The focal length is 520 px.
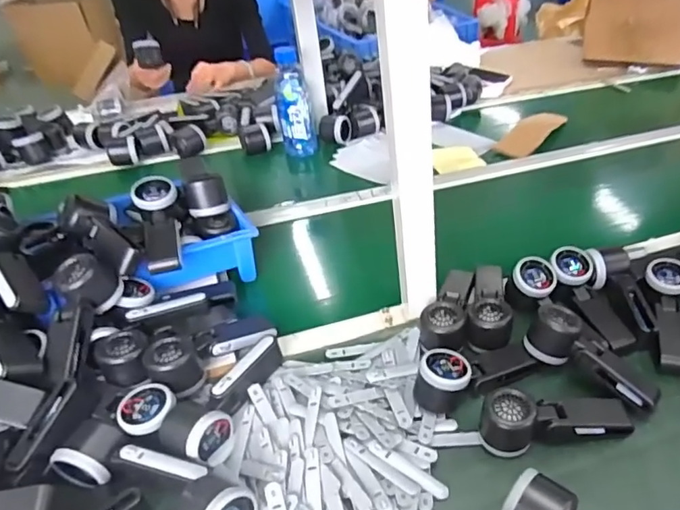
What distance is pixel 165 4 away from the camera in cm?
171.2

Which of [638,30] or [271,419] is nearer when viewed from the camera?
[271,419]

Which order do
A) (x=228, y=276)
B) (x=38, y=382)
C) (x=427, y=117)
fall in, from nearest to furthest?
(x=427, y=117), (x=38, y=382), (x=228, y=276)

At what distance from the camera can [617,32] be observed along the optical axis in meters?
1.452

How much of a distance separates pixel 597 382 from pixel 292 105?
829 millimetres

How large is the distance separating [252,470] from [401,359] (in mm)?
215

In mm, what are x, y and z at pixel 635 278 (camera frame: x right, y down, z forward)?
(416, 33, 677)

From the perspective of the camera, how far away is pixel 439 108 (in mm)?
1240

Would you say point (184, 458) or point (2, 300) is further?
point (2, 300)

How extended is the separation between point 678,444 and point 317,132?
947 mm

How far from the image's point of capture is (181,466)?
0.529 metres

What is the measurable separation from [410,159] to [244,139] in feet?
2.267

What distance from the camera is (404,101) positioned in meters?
0.535

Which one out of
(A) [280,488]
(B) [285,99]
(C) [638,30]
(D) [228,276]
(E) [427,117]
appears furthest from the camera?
(C) [638,30]

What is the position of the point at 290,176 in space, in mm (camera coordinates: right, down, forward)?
(-99, -166, 1224)

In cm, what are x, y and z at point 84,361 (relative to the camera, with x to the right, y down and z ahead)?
(-28.8, 12.8, 63.9)

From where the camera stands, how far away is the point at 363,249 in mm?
1208

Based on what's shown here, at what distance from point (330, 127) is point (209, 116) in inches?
11.52

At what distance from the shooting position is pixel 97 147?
1.289 m

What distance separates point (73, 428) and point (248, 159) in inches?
29.33

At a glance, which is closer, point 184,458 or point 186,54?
point 184,458

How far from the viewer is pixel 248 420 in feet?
1.921

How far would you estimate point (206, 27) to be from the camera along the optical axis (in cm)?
175.5
